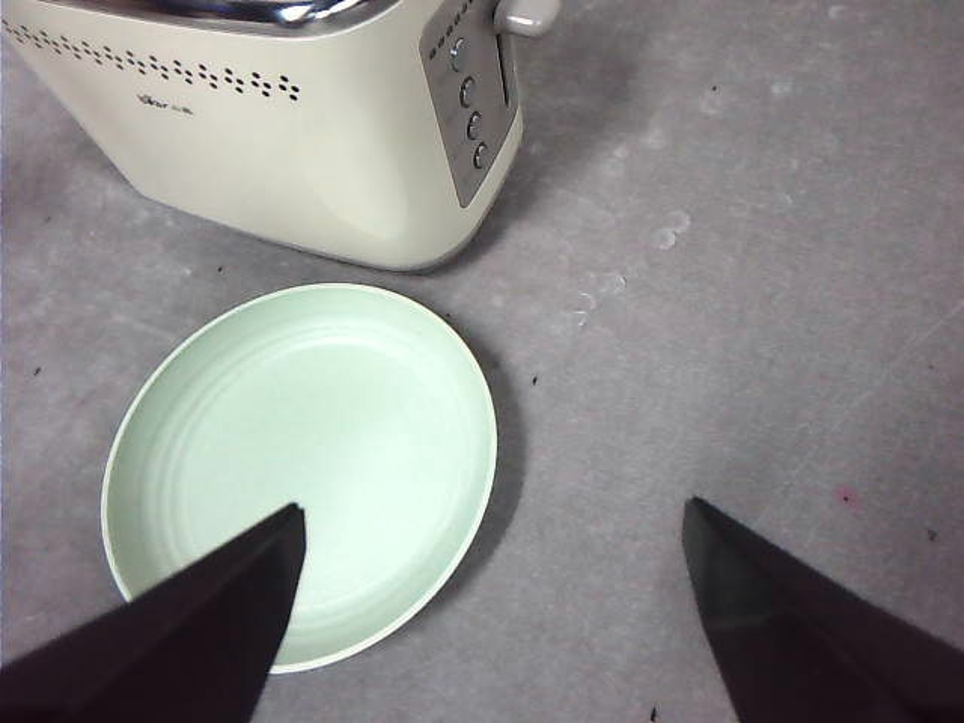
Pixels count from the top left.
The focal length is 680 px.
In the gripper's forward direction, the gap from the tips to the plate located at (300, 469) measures 21.0 centimeters.
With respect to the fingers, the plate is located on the left.
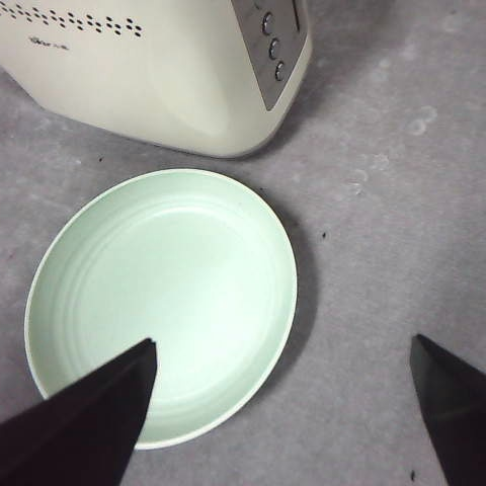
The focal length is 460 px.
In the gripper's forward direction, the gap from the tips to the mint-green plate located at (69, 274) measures 21.8 centimeters.
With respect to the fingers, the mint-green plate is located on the left.
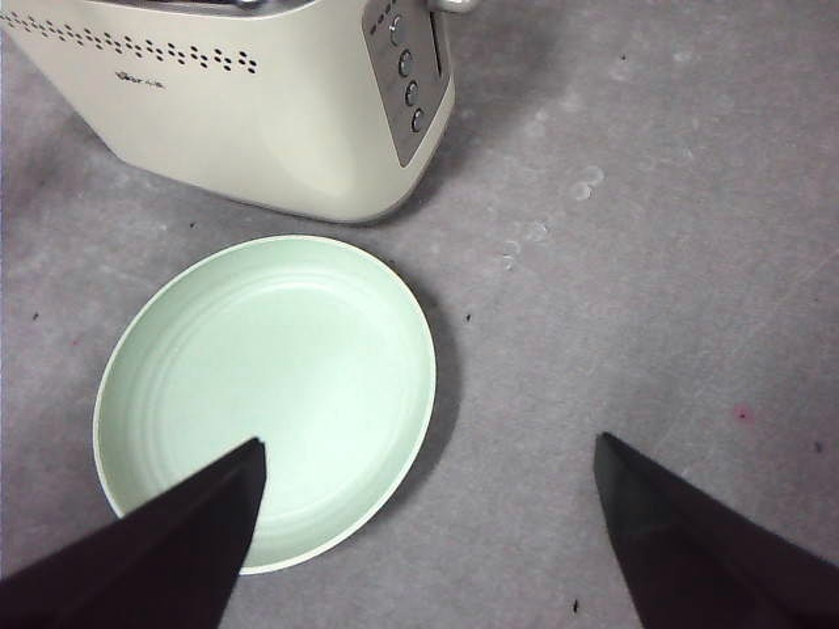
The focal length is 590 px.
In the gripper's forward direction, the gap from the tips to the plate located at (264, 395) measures 21.3 centimeters.
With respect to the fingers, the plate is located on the left.
